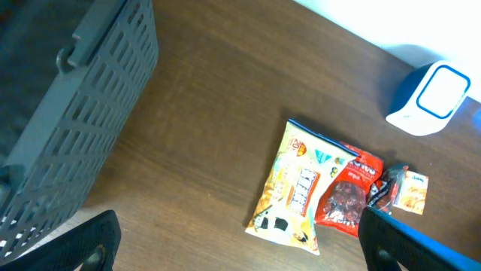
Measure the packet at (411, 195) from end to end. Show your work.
True size ≈ 7.3 cm
Edge pixels: (407, 210), (419, 174)
Size in the image = √((419 - 407)² + (210 - 174)²) = 38 px
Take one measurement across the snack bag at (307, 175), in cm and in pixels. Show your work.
True size ≈ 20.5 cm
Edge pixels: (281, 244), (323, 136)
Size in the image = √((323 - 281)² + (244 - 136)²) = 116 px
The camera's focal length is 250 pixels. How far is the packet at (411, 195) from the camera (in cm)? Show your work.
Depth = focal length · true size / size in the image = 250 · 7.3 / 38 = 48.0 cm
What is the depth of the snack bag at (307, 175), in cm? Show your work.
Depth = focal length · true size / size in the image = 250 · 20.5 / 116 = 44.2 cm
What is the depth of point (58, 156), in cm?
24.0
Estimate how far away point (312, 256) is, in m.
0.463
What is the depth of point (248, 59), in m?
0.483
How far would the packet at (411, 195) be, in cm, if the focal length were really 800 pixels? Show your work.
Depth = focal length · true size / size in the image = 800 · 7.3 / 38 = 153.7 cm
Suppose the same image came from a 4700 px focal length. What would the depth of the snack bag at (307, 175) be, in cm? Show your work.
Depth = focal length · true size / size in the image = 4700 · 20.5 / 116 = 830.6 cm
